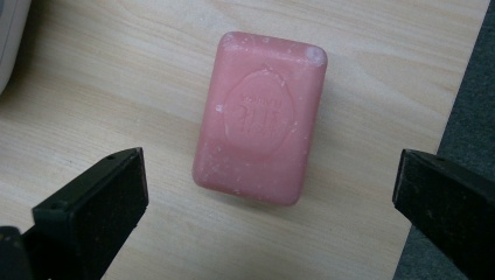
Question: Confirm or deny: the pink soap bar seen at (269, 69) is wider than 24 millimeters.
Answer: yes

